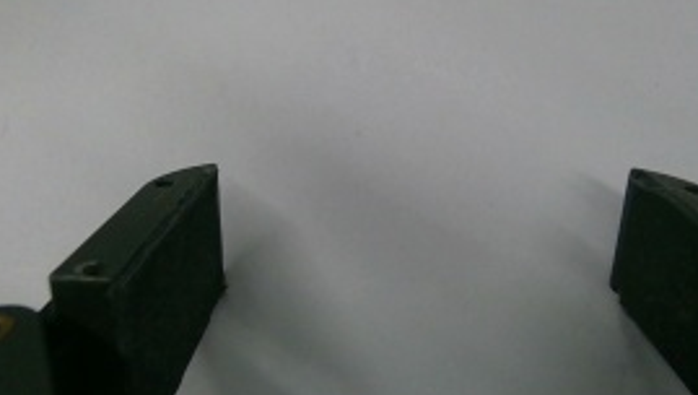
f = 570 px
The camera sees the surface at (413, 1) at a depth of 5.3 in.
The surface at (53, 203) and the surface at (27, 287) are 0.7 in apart.
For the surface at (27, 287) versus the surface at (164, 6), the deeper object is the surface at (164, 6).
